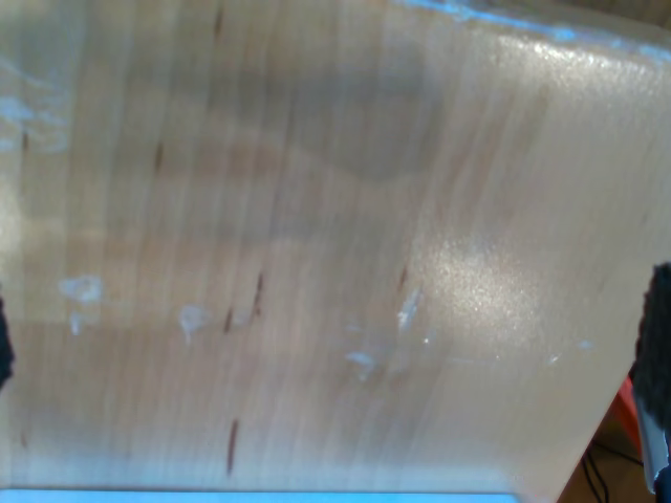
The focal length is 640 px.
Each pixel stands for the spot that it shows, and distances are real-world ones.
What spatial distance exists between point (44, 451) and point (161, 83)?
0.413 ft

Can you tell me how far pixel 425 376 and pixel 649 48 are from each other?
0.120 meters

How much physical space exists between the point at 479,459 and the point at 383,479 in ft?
0.122

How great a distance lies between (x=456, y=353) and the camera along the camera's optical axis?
214 mm

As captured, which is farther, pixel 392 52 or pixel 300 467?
pixel 300 467

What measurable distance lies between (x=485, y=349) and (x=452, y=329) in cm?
1.6

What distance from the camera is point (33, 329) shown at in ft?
0.599

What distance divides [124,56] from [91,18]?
0.034ft

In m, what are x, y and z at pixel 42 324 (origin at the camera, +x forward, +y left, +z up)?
(0.182, 0.085, -0.021)

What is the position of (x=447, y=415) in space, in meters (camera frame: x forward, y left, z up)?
(0.227, -0.037, -0.059)

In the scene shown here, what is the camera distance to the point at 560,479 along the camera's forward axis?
255 millimetres

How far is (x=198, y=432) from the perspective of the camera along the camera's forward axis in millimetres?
212

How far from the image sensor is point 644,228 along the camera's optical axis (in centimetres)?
20.2

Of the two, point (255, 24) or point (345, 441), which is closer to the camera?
point (255, 24)

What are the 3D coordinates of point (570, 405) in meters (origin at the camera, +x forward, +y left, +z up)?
(0.235, -0.083, -0.057)

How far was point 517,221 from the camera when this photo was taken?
7.60 inches

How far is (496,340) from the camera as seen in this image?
0.703ft

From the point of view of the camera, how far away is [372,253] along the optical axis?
190 millimetres

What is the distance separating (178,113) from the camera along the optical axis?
16.1cm

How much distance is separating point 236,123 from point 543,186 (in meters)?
0.091
